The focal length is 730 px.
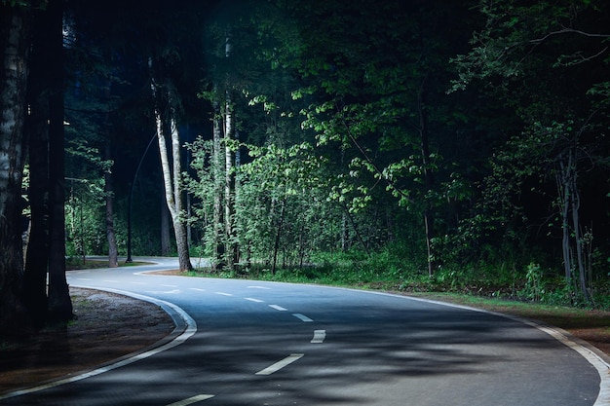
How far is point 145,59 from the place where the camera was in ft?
55.6

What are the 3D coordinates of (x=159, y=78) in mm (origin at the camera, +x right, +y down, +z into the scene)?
(-3401, -2912, 17016)

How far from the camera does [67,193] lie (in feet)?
143

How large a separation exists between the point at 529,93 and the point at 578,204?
4.28m

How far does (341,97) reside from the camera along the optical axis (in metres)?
24.9

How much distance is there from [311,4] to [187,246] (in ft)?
51.8

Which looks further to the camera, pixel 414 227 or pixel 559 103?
pixel 414 227

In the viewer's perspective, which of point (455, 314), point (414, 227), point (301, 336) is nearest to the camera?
point (301, 336)

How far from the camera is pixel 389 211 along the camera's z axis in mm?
36375

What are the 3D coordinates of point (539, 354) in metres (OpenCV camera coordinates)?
(3.14, 2.03, 9.76)

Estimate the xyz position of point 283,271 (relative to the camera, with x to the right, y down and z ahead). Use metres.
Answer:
(-0.93, 2.88, 30.81)

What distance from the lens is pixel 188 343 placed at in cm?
1157

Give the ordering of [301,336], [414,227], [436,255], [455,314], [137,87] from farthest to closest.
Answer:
1. [414,227]
2. [436,255]
3. [137,87]
4. [455,314]
5. [301,336]

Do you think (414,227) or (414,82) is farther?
(414,227)

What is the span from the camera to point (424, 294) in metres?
20.1

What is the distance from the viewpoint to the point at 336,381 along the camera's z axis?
8164 mm

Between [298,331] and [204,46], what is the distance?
8054mm

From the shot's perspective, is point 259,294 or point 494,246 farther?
point 494,246

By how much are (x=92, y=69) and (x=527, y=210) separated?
17694 mm

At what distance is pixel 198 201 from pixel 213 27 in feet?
192

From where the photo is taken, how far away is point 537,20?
15016 millimetres

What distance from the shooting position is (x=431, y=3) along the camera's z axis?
938 inches

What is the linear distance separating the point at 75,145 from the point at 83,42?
3610cm
